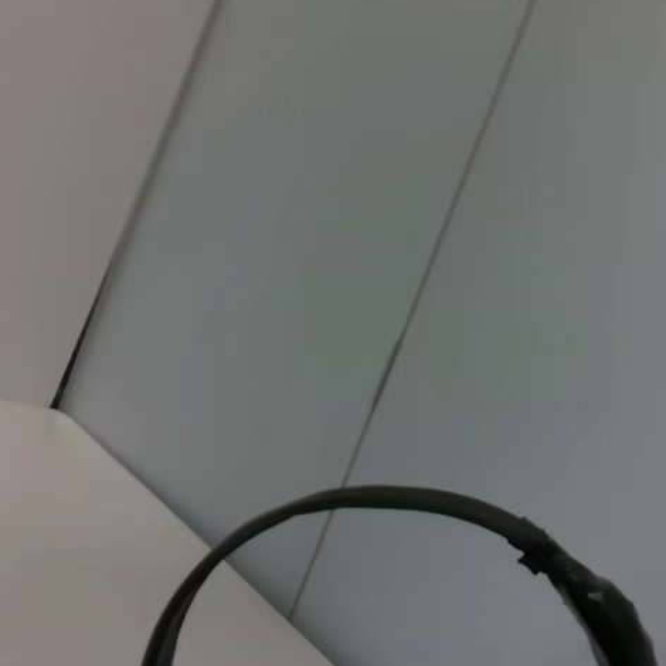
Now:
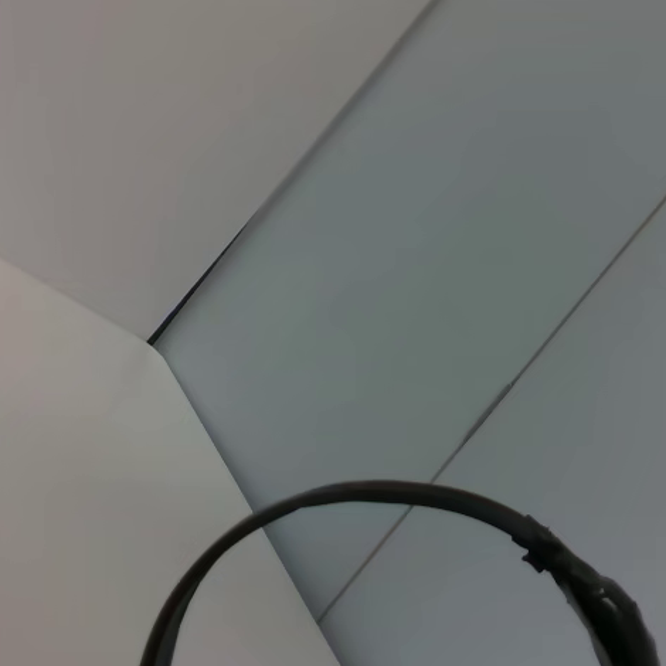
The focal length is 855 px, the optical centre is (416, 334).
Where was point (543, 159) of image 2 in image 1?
[369, 119]
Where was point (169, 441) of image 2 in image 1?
[96, 497]
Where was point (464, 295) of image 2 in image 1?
[334, 271]
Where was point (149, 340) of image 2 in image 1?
[52, 405]
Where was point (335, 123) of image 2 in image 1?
[166, 139]
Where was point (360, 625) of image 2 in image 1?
[328, 609]
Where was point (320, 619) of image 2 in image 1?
[291, 616]
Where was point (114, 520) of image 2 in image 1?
[55, 592]
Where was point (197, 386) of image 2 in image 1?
[112, 435]
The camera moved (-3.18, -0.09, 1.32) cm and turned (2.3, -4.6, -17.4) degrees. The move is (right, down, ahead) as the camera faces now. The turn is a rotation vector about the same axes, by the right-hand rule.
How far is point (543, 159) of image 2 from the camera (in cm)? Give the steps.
In image 1: (369, 119)
Lens distortion: small
Corrected for the turn = (369, 119) rotated by (-2.3, 4.6, 17.4) degrees = (498, 160)
Shift in x = 498 - 543 = -45 px
Pixels from centre = 498 - 416 = 82 px
Depth = (focal length * move right - pixels from centre * move ahead) / shift = (855 * (-3.18) - 82 * 1.32) / (-45) = (-2718.9 - 108.24) / (-45) = -2827.14 / (-45) = 62.8 cm
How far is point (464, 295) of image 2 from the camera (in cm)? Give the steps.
In image 1: (334, 271)
Lens distortion: small
Corrected for the turn = (334, 271) rotated by (-2.3, 4.6, 17.4) degrees = (419, 294)
Shift in x = 419 - 464 = -45 px
Pixels from centre = 419 - 416 = 3 px
Depth = (focal length * move right - pixels from centre * move ahead) / shift = (855 * (-3.18) - 3 * 1.32) / (-45) = (-2718.9 - 3.96) / (-45) = -2722.86 / (-45) = 60.5 cm
